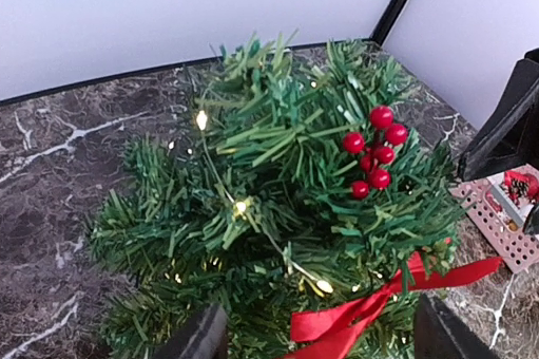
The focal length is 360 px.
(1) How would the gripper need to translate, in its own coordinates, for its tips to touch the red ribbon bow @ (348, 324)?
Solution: Right: 0.5 inches / down: 1.6 inches / forward: 1.1 inches.
